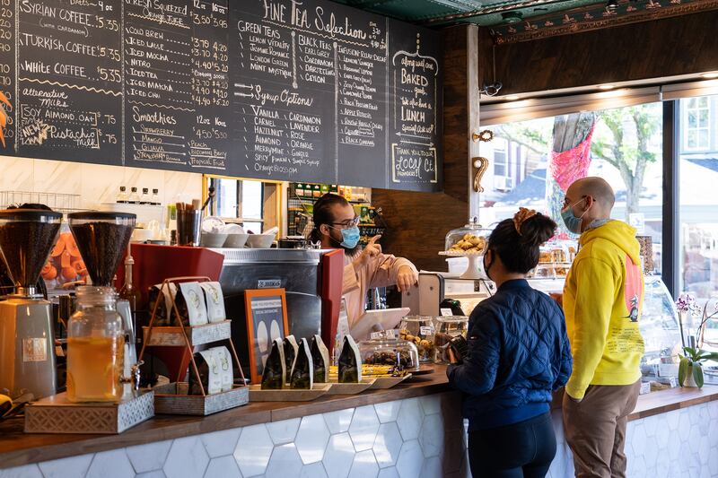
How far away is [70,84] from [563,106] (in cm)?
388

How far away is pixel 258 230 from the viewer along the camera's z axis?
309 inches

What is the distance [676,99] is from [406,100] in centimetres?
206

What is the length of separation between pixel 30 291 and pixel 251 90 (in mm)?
3279

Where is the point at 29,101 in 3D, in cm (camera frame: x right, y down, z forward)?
(-170, -71, 424)

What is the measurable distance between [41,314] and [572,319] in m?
2.25

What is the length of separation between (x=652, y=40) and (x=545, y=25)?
2.67 ft

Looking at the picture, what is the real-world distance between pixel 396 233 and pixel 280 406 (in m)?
4.81

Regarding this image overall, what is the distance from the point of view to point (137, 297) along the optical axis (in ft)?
7.94

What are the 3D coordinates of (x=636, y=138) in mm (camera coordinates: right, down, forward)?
(2294, -830, 6773)

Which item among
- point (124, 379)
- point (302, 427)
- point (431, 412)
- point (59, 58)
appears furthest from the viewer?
point (59, 58)

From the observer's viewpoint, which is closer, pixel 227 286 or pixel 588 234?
pixel 227 286

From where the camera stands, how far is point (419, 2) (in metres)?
5.84

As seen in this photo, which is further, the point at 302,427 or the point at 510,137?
the point at 510,137

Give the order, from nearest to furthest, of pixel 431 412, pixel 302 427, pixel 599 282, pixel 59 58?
pixel 302 427 < pixel 431 412 < pixel 599 282 < pixel 59 58

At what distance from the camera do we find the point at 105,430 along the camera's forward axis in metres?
1.93

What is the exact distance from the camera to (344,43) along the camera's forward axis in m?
5.77

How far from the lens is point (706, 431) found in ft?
14.4

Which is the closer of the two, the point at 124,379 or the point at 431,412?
the point at 124,379

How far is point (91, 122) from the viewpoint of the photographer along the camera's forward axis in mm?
4453

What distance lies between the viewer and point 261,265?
2832 millimetres

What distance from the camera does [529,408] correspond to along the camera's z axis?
8.93 ft

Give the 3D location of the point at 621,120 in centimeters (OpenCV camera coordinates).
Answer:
(219, -99, 684)
